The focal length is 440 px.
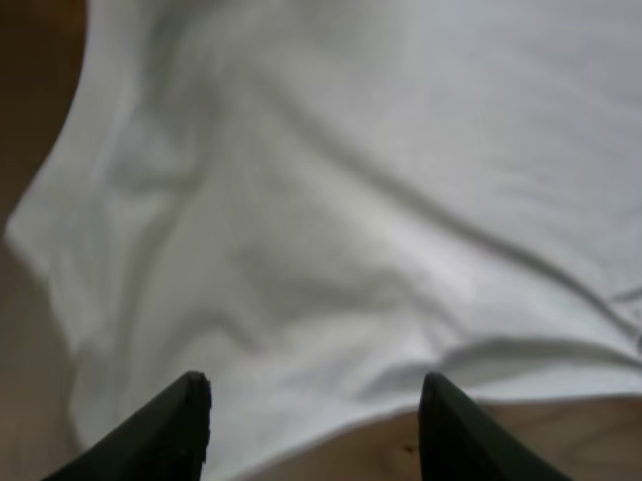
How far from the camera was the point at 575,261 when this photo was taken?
12.27 inches

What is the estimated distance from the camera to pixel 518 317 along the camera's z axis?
310 mm

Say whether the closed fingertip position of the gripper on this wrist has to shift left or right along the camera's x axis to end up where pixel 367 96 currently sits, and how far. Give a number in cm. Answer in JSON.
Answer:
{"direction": "right", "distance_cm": 2.8}

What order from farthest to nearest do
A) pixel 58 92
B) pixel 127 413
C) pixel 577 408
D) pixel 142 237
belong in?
pixel 577 408
pixel 127 413
pixel 142 237
pixel 58 92

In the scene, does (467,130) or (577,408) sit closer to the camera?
(467,130)

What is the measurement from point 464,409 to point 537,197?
9.58 inches

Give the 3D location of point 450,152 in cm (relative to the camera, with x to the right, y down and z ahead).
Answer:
(7.4, -5.0, 25.2)

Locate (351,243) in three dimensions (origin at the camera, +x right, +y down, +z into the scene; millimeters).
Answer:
(17, 2, 250)

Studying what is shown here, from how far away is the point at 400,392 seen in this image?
296mm

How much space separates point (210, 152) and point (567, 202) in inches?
9.20

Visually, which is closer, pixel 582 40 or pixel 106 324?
pixel 106 324

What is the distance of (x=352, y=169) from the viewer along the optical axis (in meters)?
0.236

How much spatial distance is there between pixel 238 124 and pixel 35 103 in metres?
0.087

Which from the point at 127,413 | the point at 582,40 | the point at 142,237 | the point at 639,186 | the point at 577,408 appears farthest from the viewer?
the point at 577,408

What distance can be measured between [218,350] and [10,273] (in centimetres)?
11.0

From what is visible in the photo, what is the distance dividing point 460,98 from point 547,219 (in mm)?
109

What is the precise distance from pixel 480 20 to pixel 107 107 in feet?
0.639

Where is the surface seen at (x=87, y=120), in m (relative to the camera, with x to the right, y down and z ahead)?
(-0.103, -0.053, 0.188)

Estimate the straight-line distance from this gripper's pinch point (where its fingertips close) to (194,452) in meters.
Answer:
0.025

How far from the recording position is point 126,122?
193 millimetres

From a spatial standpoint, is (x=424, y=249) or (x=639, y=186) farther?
(x=639, y=186)

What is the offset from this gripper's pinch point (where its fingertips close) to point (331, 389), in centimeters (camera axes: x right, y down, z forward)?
(1.0, 6.1, 18.1)

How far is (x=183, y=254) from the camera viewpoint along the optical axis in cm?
22.1

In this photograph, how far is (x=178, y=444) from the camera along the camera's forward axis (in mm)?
79

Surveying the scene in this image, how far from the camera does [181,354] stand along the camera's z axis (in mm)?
236

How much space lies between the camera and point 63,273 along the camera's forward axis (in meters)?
0.204

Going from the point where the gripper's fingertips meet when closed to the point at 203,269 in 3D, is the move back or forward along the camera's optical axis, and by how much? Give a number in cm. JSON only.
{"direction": "forward", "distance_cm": 13.1}
